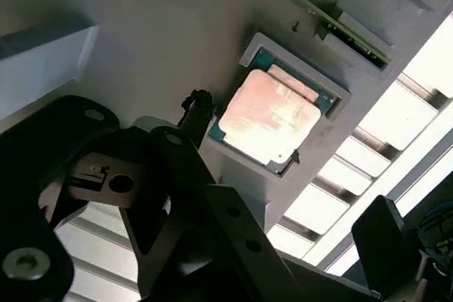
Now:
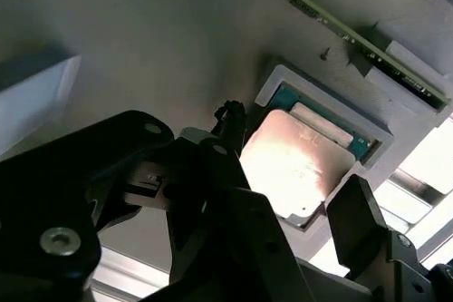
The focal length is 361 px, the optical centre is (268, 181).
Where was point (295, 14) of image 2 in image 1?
out of view
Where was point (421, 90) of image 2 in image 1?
[367, 52]
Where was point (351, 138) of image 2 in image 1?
[316, 95]
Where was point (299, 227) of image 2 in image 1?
[276, 173]
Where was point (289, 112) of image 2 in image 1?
[266, 71]
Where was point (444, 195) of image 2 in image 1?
[400, 151]
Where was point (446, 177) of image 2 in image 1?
[400, 134]
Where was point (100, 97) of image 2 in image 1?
[114, 60]
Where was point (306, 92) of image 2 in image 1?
[280, 56]
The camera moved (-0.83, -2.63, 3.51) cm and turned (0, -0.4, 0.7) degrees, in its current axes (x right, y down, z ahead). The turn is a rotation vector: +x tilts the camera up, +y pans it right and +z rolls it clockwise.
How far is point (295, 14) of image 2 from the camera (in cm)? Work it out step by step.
Match in image 1: out of view, so can't triangulate
Depth by eye ≈ 13.3 cm
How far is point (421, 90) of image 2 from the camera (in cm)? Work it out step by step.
Match in image 1: (367, 52)
Lens distortion: small
Corrected for the turn = (367, 52) rotated by (0, 0.4, -0.7) degrees = (368, 51)
Shift in x = 368 - 421 = -53 px
Pixels from centre = 368 - 268 = 100 px
Depth = (focal length · move right - pixels from centre · move ahead) / shift = (361 · (-0.83) - 100 · 3.51) / (-53) = (-299.63 - 351) / (-53) = -650.63 / (-53) = 12.3 cm
